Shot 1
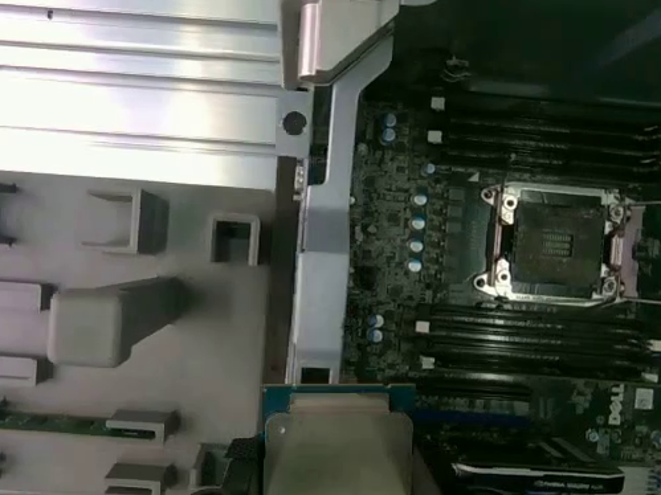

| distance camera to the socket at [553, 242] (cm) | 34 |
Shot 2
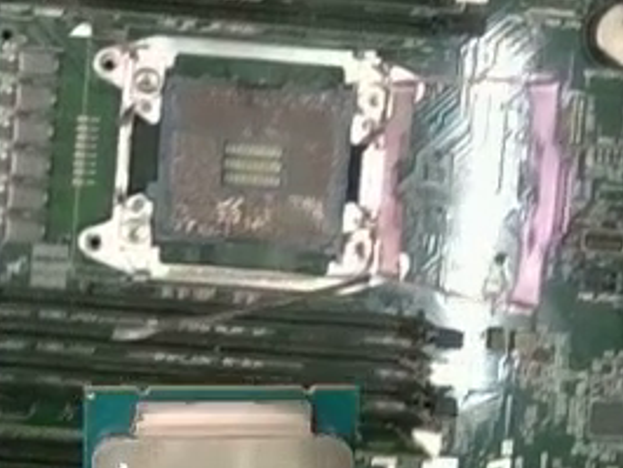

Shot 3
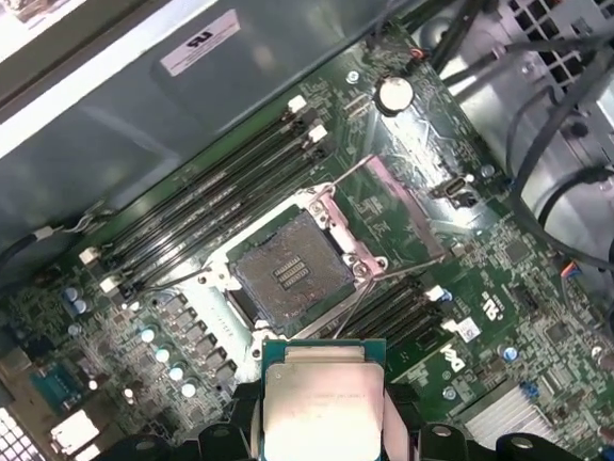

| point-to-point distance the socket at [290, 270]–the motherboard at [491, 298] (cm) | 13 |
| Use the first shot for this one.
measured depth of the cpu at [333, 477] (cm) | 15 |
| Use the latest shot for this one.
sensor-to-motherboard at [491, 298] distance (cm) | 27 |
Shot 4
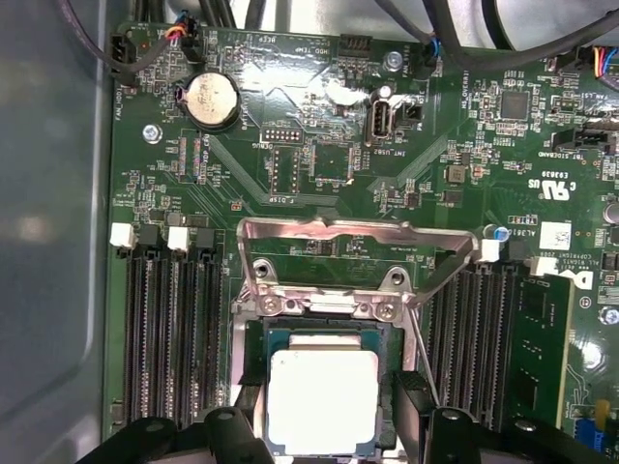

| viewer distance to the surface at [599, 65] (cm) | 14 |
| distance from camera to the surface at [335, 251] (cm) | 16 |
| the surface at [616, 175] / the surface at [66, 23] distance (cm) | 22 |
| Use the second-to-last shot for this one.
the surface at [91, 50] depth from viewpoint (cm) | 11 |
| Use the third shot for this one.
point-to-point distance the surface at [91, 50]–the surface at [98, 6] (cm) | 1 |
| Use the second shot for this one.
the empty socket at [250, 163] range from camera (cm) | 29 |
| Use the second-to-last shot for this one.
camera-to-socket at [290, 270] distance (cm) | 26 |
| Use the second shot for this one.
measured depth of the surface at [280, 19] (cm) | 29 |
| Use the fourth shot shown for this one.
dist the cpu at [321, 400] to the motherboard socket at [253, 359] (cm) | 3 |
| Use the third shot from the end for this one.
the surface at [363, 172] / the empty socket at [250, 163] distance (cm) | 3 |
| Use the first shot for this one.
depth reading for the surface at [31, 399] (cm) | 33 |
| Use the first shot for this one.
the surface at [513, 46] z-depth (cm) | 26 |
